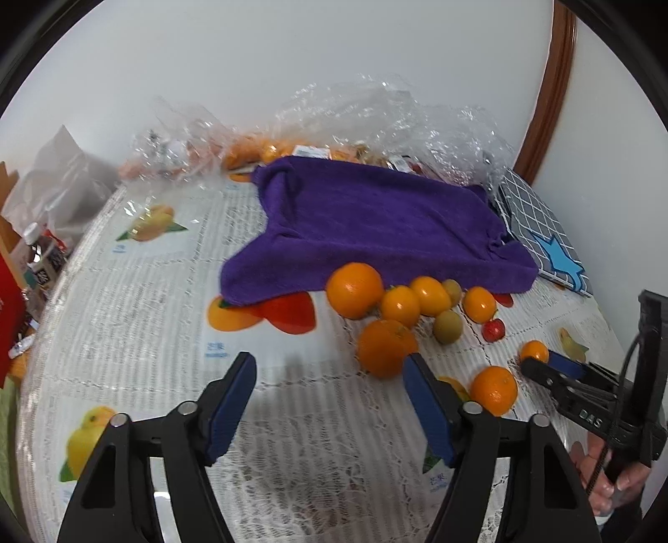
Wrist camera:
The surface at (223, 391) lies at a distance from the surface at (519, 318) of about 30.8 cm.
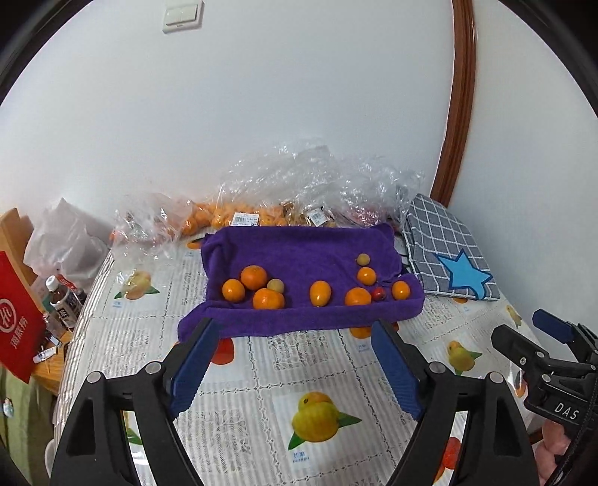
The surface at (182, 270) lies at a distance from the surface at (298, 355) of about 25.1 cm.
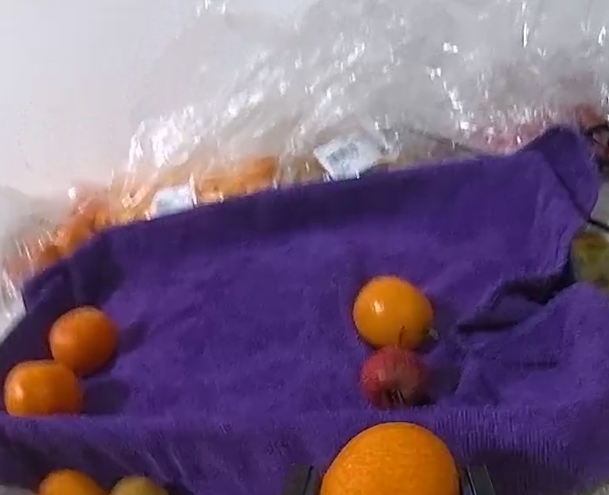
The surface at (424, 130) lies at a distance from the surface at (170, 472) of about 27.7 cm.
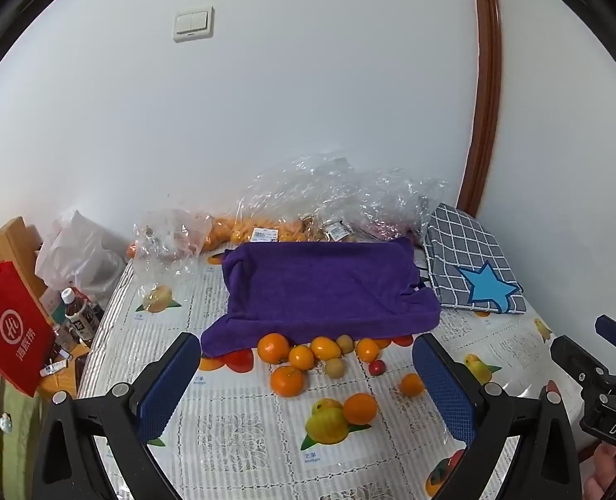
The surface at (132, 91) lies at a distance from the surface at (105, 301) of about 51.4 cm.
